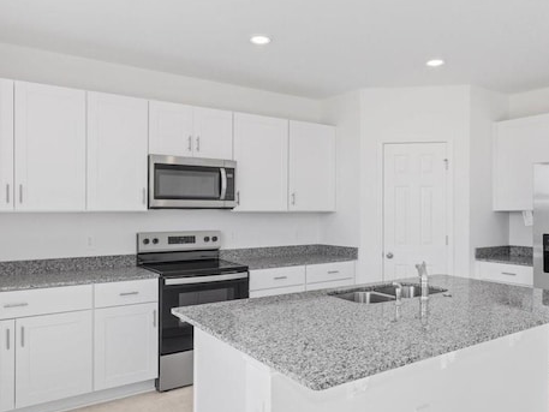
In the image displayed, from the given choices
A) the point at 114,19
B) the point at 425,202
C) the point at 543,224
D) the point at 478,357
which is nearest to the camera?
the point at 478,357

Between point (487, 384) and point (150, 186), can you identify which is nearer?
point (487, 384)

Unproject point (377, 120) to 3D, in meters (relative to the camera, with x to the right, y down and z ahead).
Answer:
(1.00, -0.82, 4.50)

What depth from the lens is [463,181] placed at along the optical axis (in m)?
4.27

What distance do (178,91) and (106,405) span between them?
2.57 meters

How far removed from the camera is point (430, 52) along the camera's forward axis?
3.44 m

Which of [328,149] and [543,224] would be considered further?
[328,149]

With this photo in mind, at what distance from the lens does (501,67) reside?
3765 millimetres

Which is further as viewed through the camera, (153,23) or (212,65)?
(212,65)

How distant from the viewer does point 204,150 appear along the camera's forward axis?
3991mm

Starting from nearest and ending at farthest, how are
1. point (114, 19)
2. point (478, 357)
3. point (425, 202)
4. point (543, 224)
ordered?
point (478, 357) < point (114, 19) < point (543, 224) < point (425, 202)

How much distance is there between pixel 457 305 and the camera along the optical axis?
7.16 feet

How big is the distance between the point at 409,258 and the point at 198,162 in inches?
83.9

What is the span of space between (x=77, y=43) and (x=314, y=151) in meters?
2.26

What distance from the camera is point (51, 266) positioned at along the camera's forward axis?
11.9ft

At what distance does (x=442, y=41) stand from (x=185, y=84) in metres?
2.19

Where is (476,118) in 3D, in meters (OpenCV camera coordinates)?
(1.88, -0.82, 4.31)

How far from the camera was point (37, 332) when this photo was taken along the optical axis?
305 cm

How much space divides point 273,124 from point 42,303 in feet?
7.91

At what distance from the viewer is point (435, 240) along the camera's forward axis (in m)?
4.35

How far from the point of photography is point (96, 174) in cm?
350

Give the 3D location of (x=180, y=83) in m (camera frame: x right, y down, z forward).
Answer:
(-0.82, -1.08, 4.20)

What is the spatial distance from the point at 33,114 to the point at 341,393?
279 centimetres
